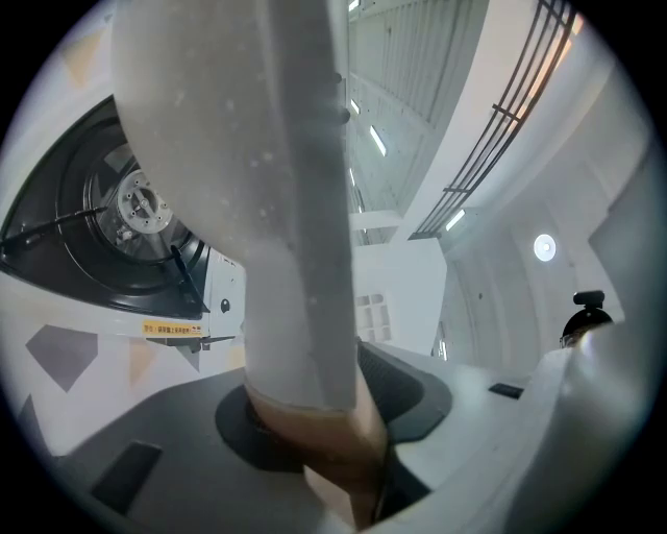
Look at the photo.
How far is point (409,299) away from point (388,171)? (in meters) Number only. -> 3.016
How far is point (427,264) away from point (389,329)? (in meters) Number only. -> 1.823
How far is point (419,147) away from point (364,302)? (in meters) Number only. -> 2.949
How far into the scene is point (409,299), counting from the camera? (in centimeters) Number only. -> 313.9
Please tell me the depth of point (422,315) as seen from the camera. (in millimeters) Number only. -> 3056
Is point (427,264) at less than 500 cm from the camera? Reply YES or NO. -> YES
